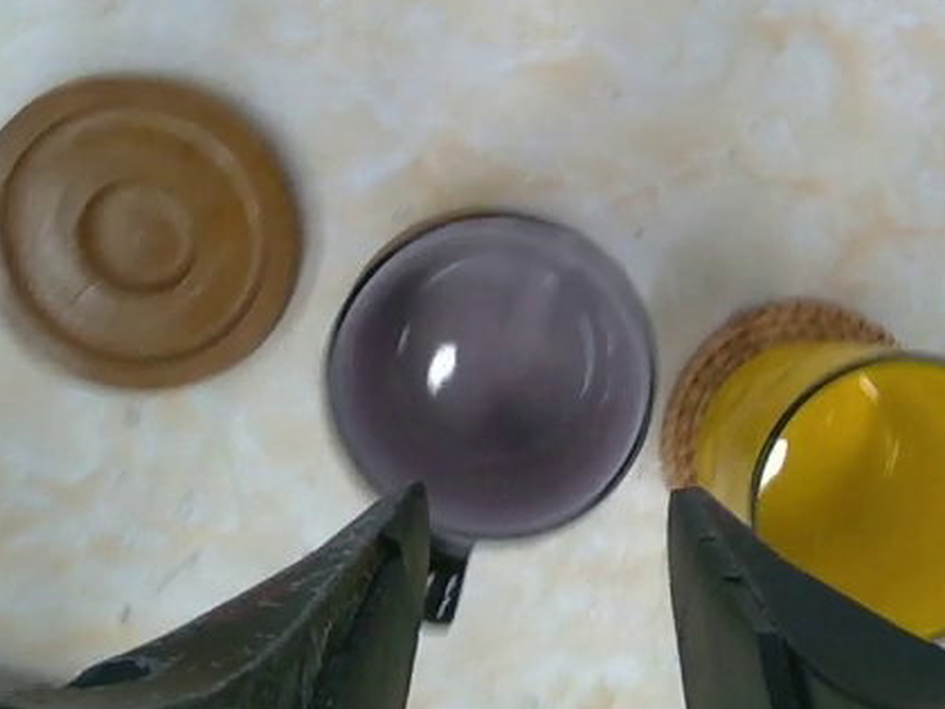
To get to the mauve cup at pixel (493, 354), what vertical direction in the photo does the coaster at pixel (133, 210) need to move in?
Down.

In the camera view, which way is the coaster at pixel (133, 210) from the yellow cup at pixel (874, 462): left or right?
Left.

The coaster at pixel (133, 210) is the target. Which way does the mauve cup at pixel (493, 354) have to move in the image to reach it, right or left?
Left.

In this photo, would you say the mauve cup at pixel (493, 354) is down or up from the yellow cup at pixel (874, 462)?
Up.

